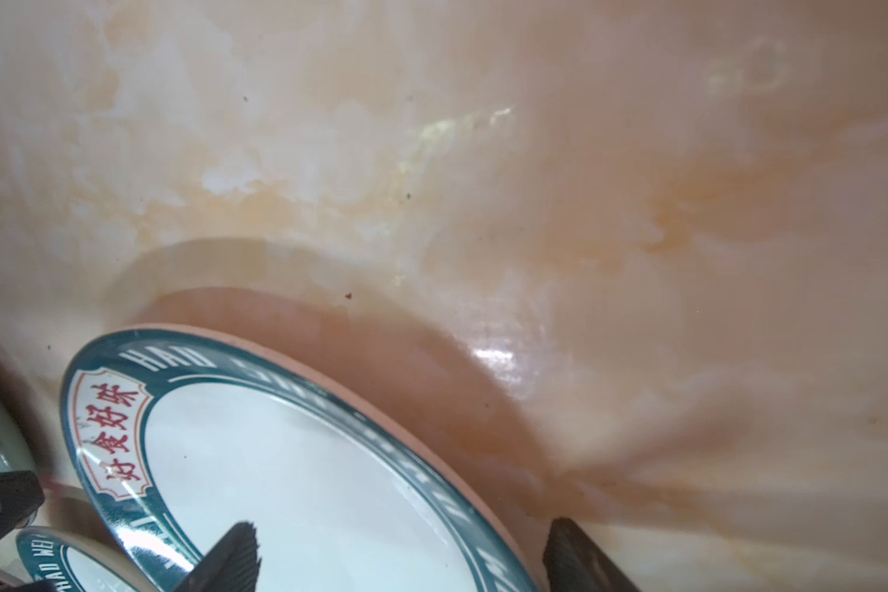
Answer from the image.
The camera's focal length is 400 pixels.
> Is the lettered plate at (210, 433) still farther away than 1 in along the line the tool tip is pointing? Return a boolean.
True
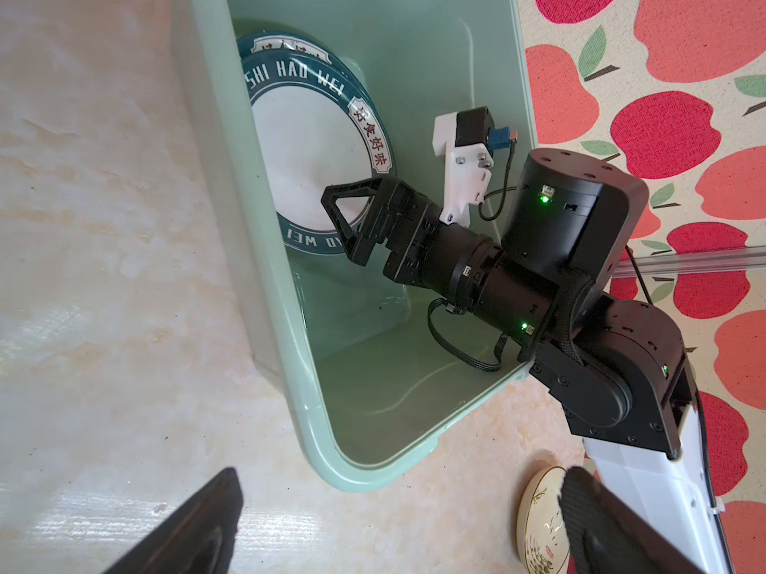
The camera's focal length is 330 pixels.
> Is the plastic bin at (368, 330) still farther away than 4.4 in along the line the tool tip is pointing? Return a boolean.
True
